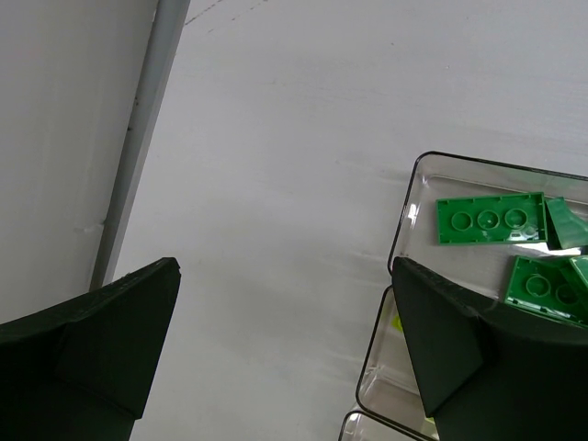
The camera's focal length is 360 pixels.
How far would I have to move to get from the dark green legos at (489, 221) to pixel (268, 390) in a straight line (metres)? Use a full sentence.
From the dark green legos at (489, 221) to pixel (268, 390) it is 0.213 meters.
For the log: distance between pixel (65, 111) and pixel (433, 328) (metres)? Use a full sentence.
The distance from pixel (65, 111) to pixel (433, 328) is 0.432 meters.
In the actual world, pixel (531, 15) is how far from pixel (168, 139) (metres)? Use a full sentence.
The distance separating pixel (531, 15) and pixel (168, 139) is roughly 0.317 meters.
